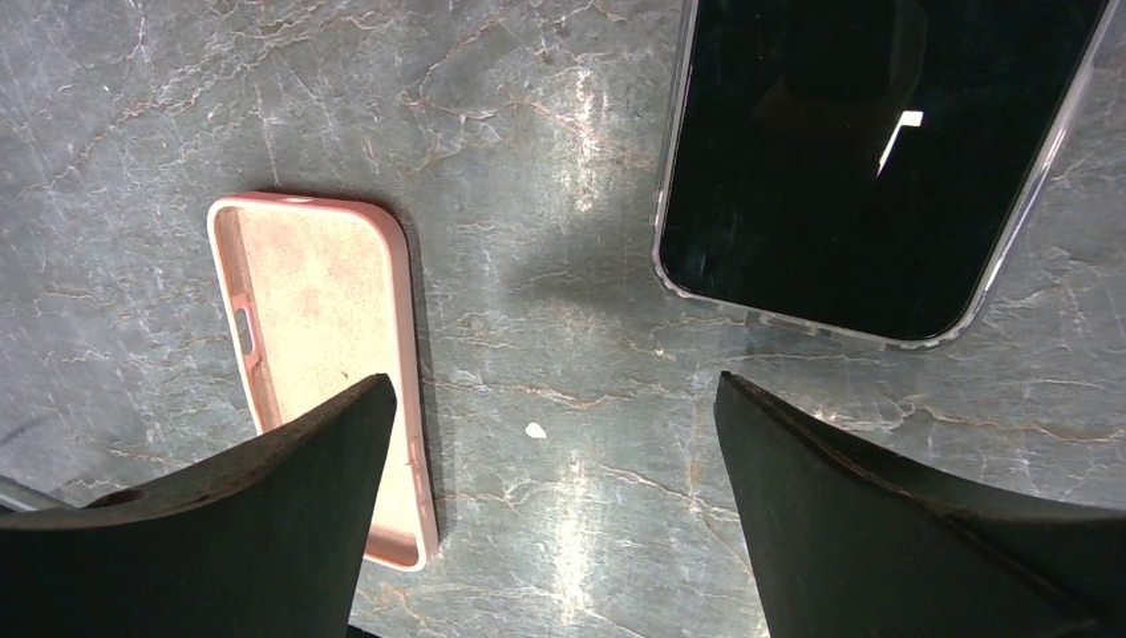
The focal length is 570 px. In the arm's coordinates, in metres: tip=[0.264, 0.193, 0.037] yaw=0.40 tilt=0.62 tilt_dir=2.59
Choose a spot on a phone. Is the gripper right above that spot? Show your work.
Phone: at (874, 112)
Where the gripper would land: (589, 345)
Gap right in the image ≈ 0.066 m
Gap up in the image ≈ 0.068 m
Image right, in the arm's axes = (cos(yaw), sin(yaw)) = (cos(0.40), sin(0.40)) = (0.921, 0.389)
Image up, in the arm's axes = (-sin(yaw), cos(yaw)) = (-0.389, 0.921)
Move = gap right × image right + gap up × image up = 0.066 × (0.921, 0.389) + 0.068 × (-0.389, 0.921) = (0.034, 0.088) m
Goal = tip + move = (0.264, 0.193) + (0.034, 0.088) = (0.298, 0.281) m
Length of the move = √(0.034² + 0.088²) = 0.094 m
Lined up (within 0.02 m)? 0.094 ≥ 0.02, so no
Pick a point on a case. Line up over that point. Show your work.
Case: at (311, 253)
Where the gripper would land: (589, 345)
Gap right in the image ≈ -0.100 m
Gap up in the image ≈ 0.021 m
Image right, in the arm's axes = (cos(yaw), sin(yaw)) = (cos(0.40), sin(0.40)) = (0.921, 0.389)
Image up, in the arm's axes = (-sin(yaw), cos(yaw)) = (-0.389, 0.921)
Move = gap right × image right + gap up × image up = -0.100 × (0.921, 0.389) + 0.021 × (-0.389, 0.921) = (-0.100, -0.020) m
Goal = tip + move = (0.264, 0.193) + (-0.100, -0.020) = (0.164, 0.173) m
Length of the move = √((-0.100)² + (-0.020)²) = 0.102 m
Lined up already (within 0.02 m)? 0.102 ≥ 0.02, so no
